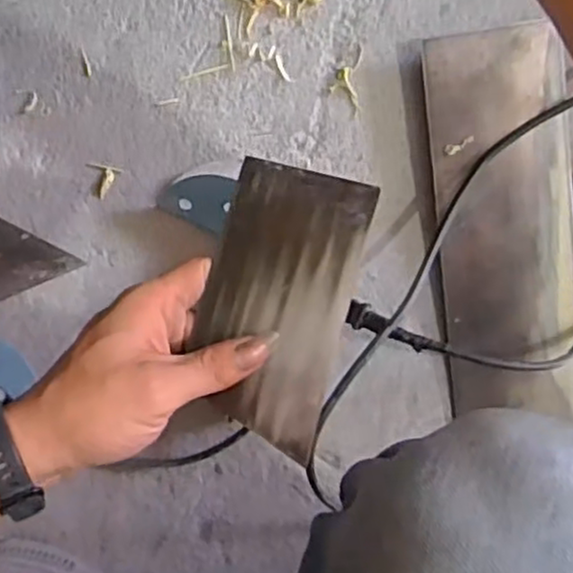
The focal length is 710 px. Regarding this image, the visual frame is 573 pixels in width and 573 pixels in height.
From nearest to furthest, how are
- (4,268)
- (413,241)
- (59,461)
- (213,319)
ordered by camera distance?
(59,461), (213,319), (4,268), (413,241)

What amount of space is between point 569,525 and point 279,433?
148 millimetres

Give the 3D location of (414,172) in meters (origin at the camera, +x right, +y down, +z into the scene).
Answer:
(0.100, -0.090, 0.569)

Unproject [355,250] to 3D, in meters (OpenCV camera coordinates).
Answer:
(0.035, -0.019, 0.370)

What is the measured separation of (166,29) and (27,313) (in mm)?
258

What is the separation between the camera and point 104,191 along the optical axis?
1.868 feet

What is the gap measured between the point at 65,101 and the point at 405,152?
0.275 m

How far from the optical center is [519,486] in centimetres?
24.8

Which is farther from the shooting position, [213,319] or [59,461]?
[213,319]

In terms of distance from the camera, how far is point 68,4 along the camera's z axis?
0.554 meters

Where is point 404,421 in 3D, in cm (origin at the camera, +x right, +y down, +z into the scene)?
(9.8, 11.1, 60.0)

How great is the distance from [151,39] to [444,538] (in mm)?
450

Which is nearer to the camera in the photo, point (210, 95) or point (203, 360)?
point (203, 360)

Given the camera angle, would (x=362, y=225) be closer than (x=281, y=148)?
Yes

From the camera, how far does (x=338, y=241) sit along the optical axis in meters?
0.371

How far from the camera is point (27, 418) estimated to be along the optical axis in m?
0.315

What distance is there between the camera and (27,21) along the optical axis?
21.85 inches

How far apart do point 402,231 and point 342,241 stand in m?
0.216

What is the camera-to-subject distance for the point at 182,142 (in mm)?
569

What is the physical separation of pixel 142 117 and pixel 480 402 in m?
0.357

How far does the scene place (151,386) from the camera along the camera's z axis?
1.049 feet

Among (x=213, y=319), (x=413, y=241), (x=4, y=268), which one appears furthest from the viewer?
(x=413, y=241)

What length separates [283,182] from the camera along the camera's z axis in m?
0.378
